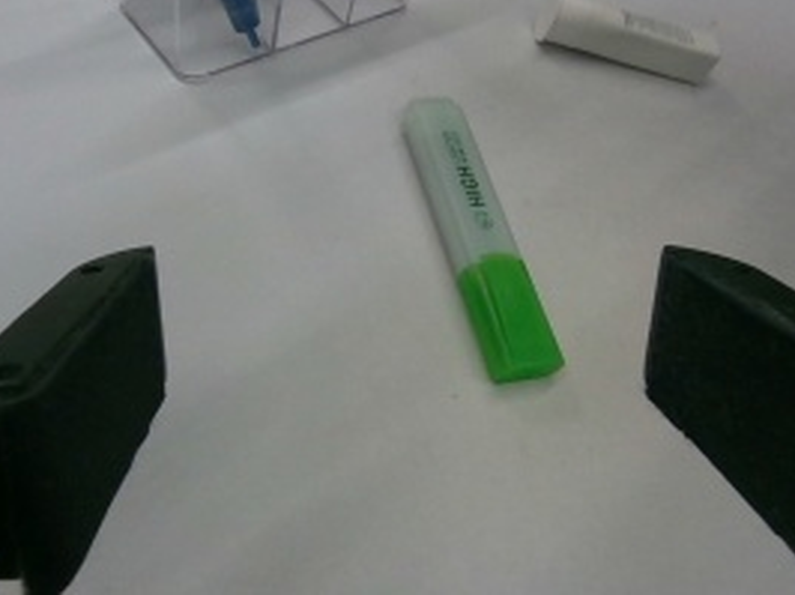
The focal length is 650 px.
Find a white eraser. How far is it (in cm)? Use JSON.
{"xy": [587, 25], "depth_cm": 31.2}
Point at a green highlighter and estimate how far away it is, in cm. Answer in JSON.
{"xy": [494, 279], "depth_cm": 22.0}
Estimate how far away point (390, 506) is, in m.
0.18
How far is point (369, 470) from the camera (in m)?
0.19
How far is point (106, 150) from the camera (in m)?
0.24
